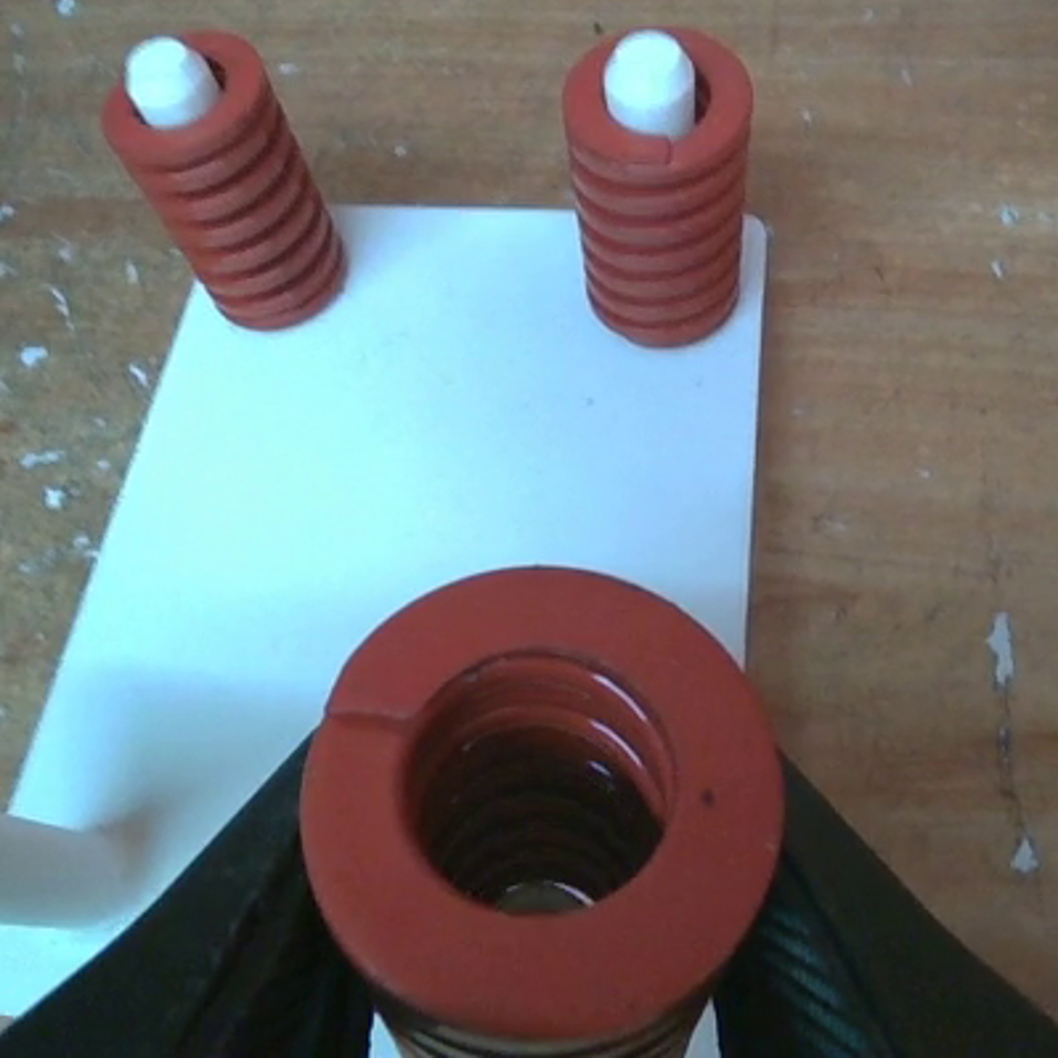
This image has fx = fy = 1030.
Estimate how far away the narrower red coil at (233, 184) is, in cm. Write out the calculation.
Real size ≈ 2.7 cm
Edges: (168, 228), (296, 143)
Size in pixels = √((296 - 168)² + (228 - 143)²) = 154 px
Depth = focal length · real size / size in pixels = 1030 · 2.7 / 154 = 18.1 cm
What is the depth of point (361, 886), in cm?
6.2
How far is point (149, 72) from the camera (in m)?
0.168
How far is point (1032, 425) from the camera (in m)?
0.196
